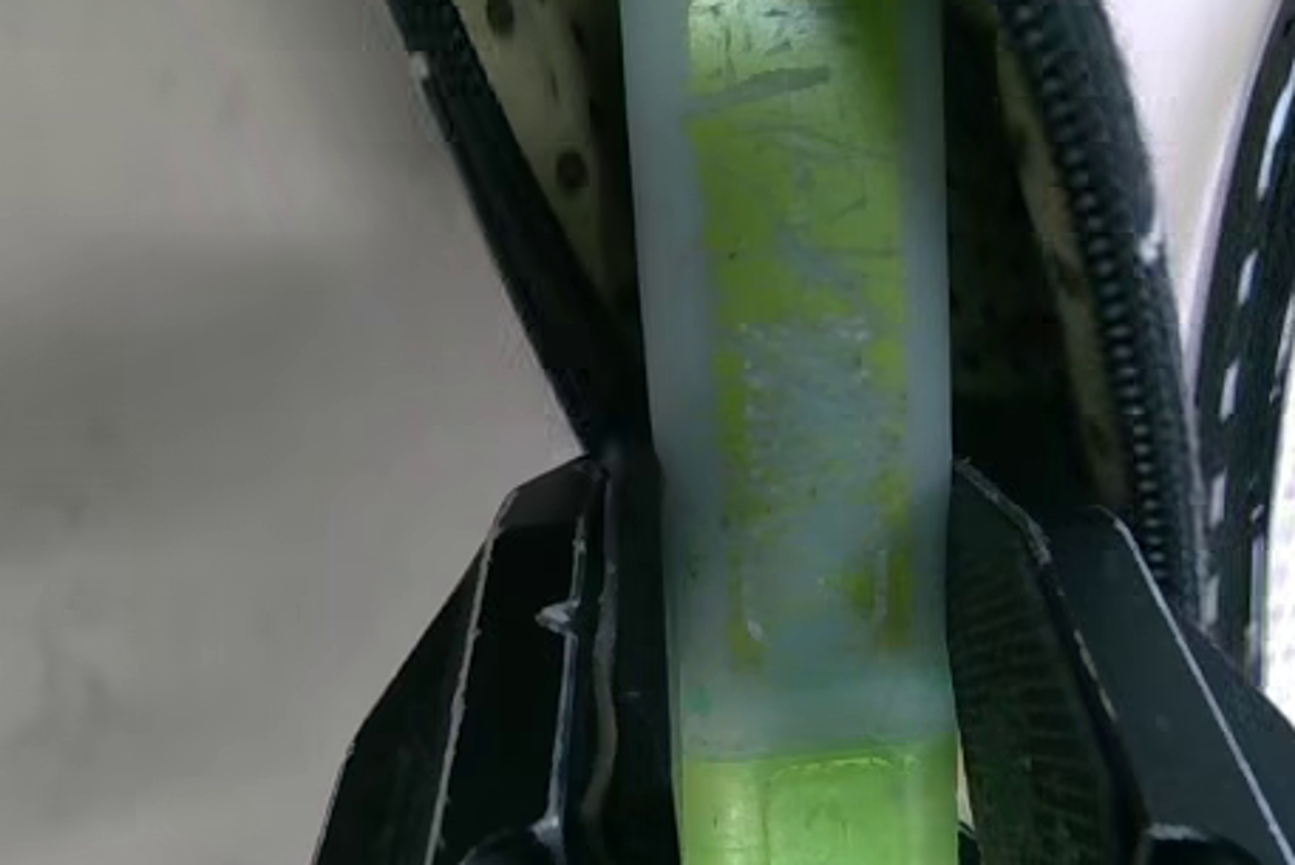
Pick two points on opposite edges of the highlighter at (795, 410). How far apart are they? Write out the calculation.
Real size ≈ 2.3 cm
Endpoints: (652, 418), (949, 403)
Size in the image = √((949 − 652)² + (418 − 403)²) = 297 px
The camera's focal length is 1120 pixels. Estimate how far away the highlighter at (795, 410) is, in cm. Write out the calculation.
Distance from the camera = focal length × real size ÷ size in the image = 1120 × 2.3 ÷ 297 = 8.7 cm
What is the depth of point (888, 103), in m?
0.082
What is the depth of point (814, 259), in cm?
8.4
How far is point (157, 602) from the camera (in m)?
0.118
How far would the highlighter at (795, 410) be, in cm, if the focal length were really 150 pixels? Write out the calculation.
Distance from the camera = focal length × real size ÷ size in the image = 150 × 2.3 ÷ 297 = 1.2 cm
